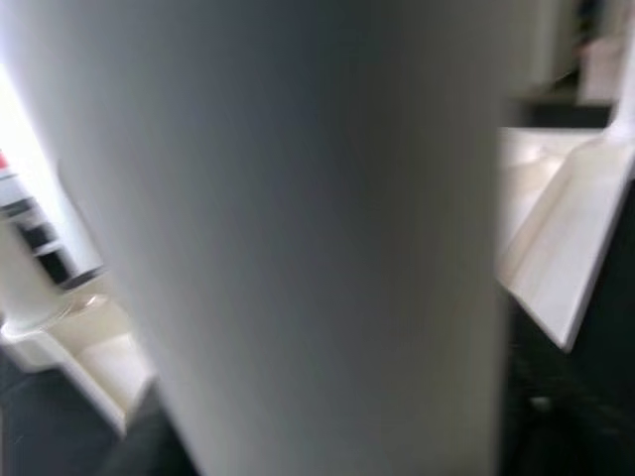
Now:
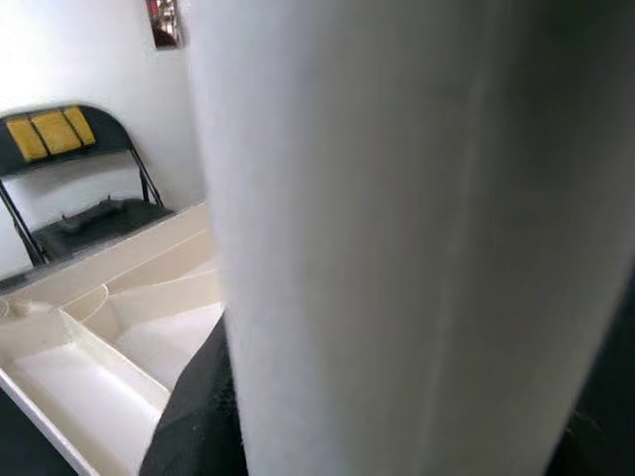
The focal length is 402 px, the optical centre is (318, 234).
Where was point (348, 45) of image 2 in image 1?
out of view
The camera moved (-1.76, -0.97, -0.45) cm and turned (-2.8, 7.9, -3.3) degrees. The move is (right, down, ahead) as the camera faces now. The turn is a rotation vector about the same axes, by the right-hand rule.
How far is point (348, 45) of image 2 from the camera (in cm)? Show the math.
In image 1: out of view, so can't triangulate
Depth by eye ≈ 4.2 cm
